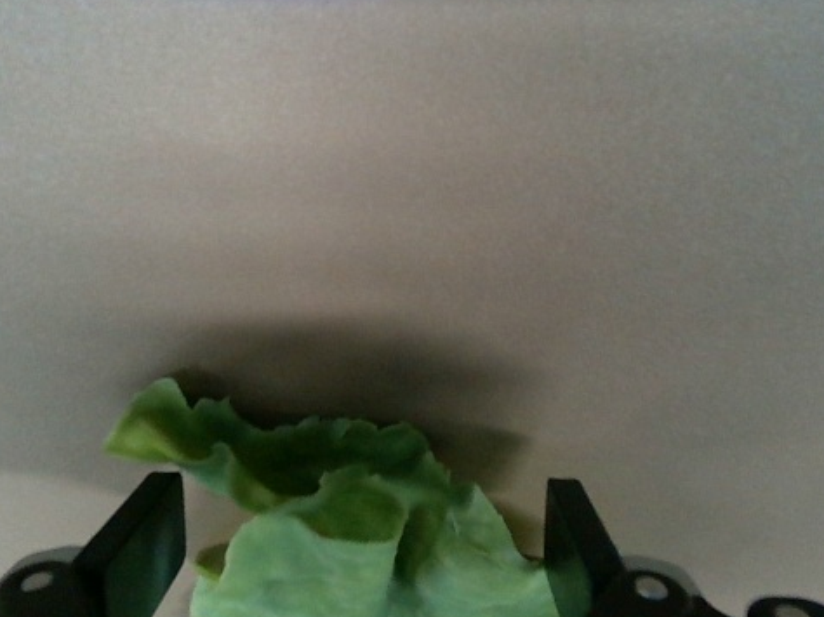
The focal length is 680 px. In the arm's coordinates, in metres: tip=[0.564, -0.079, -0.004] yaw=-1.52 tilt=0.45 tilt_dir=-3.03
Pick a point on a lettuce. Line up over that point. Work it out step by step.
Lettuce: at (369, 557)
Where the gripper would land: (364, 515)
Error right in the picture ~ 0.003 m
Error up in the picture ~ 0.021 m (as if seen from straight overhead; perspective puts the point's pixel below the landing spot)
Picture right, in the arm's axes = (cos(yaw), sin(yaw)) = (cos(-1.52), sin(-1.52)) = (0.051, -0.999)
Picture up, in the arm's axes = (-sin(yaw), cos(yaw)) = (0.999, 0.051)
Move = error right * picture right + error up * picture up = 0.003 * (0.051, -0.999) + 0.021 * (0.999, 0.051) = (0.021, -0.002) m
Target = tip + move = (0.564, -0.079) + (0.021, -0.002) = (0.585, -0.081) m
Distance to move = sqrt(0.021**2 + (-0.002)**2) = 0.021 m
Lined up before moving (within 0.02 m)? 0.021 >= 0.02, so no
